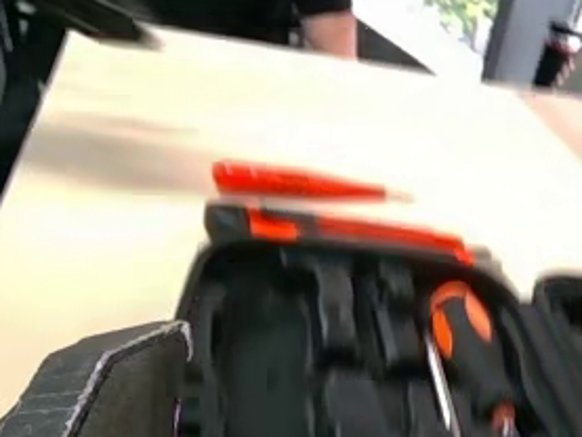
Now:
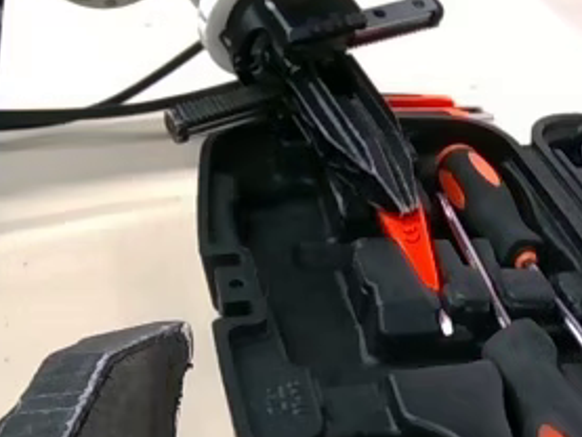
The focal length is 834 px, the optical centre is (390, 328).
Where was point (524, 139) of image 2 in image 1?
[525, 292]
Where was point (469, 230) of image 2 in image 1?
[451, 379]
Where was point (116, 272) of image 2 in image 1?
hidden
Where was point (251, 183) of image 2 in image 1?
[242, 296]
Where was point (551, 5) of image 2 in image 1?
out of view
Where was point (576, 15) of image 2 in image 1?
out of view
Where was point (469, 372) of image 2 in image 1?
out of view
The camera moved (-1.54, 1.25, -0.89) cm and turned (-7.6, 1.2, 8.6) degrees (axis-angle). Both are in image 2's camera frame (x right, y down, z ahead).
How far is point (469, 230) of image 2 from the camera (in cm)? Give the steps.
Same point in image 1: (451, 379)
Lens distortion: small
With the camera's turn undone = (451, 379) rotated by (7.6, -1.2, -8.6) degrees = (432, 260)
Disparity in x = 432 − 469 = -37 px
Pixels from centre = 432 − 390 = 42 px
Depth = (focal length × move right − pixels from centre × move ahead) / disparity = (834 × (-1.54) − 42 × (-0.89)) / (-37) = (-1284.36 − (-37.38)) / (-37) = -1246.98 / (-37) = 33.7 cm
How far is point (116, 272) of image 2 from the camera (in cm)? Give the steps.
Same point in image 1: hidden, so can't triangulate
Estimated depth ≈ 31.6 cm
